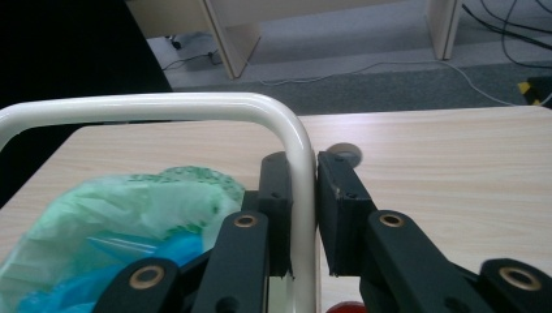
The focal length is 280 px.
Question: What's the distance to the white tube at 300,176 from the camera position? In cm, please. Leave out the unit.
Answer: 9.4

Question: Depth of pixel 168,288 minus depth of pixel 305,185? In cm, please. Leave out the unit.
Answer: -4.0

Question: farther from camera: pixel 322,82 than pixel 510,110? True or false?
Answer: True.

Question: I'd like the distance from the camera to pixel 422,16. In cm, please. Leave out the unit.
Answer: 182.2

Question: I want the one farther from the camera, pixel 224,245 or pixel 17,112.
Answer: pixel 17,112

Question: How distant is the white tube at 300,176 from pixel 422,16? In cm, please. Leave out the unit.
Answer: 217.2

